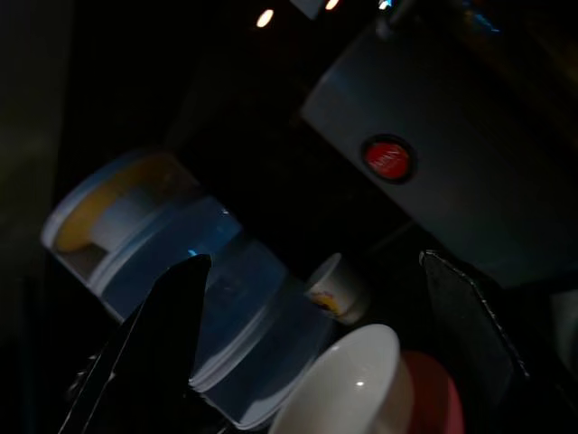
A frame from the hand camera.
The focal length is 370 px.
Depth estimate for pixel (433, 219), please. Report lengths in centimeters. 31.4 cm.
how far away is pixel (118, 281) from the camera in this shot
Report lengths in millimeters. 514 mm.
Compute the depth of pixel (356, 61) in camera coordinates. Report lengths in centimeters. 27.2 cm.
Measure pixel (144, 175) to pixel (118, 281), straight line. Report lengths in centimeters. 15.4 cm.
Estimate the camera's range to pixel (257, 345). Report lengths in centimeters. 53.7 cm.
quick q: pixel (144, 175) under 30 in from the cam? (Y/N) Y.
